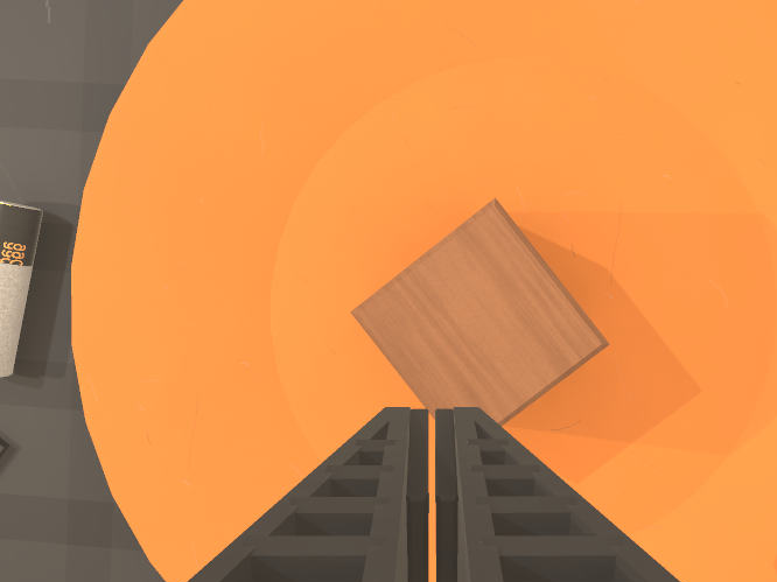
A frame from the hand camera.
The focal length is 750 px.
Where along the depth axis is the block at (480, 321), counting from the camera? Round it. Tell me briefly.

Roughly 17 centimetres.

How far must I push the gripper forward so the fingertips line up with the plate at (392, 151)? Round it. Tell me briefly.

Approximately 13 centimetres.

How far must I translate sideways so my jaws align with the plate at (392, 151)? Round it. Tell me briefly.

Roughly 1 centimetre left for the plate at (392, 151).

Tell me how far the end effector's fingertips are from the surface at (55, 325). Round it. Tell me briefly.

Something like 17 centimetres.

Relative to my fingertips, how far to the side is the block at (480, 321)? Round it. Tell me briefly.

Probably 1 centimetre right.

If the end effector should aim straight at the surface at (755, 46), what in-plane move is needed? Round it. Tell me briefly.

9 centimetres right and 4 centimetres up, then it's aligned.

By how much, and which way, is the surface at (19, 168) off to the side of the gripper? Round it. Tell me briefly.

12 centimetres left or so.

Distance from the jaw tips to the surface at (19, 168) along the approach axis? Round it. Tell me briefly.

The surface at (19, 168) is 14 centimetres ahead.

